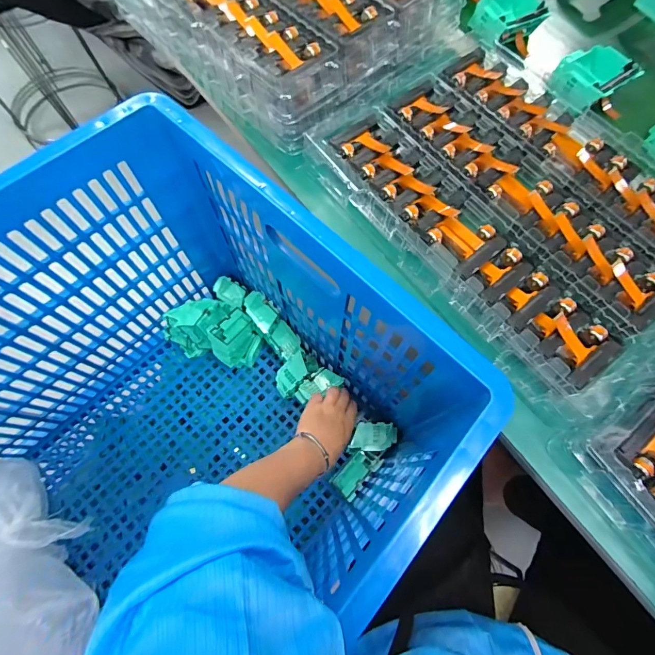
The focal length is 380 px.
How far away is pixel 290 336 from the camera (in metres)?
0.652

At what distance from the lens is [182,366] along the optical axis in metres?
0.718

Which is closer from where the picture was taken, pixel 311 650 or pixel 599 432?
pixel 311 650

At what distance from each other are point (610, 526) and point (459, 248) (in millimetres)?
271

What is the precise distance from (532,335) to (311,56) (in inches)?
13.93

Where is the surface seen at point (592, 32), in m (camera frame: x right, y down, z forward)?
(0.399, -0.444, 0.539)

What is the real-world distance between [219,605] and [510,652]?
296mm

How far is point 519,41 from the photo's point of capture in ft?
1.649

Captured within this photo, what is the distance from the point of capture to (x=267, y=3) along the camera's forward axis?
1.365 feet

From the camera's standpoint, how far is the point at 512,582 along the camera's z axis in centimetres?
53.2

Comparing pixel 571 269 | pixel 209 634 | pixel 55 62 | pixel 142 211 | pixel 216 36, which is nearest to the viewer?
pixel 209 634

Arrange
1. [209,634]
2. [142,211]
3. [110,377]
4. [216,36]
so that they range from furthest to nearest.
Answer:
[110,377] > [142,211] > [216,36] > [209,634]

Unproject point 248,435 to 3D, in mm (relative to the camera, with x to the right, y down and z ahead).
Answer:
(-135, 187, 675)

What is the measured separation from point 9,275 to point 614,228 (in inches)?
24.50

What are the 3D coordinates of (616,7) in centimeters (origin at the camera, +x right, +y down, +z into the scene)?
(43.4, -48.0, 53.7)

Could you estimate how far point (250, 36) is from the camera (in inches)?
15.78

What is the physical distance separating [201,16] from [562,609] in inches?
32.38

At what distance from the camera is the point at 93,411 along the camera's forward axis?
68.8 cm

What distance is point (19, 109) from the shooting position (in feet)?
4.559

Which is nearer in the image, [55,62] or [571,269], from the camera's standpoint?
[571,269]

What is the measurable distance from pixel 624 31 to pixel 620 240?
425mm

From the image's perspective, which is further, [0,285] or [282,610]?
[0,285]

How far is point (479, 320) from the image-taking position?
34.2 centimetres
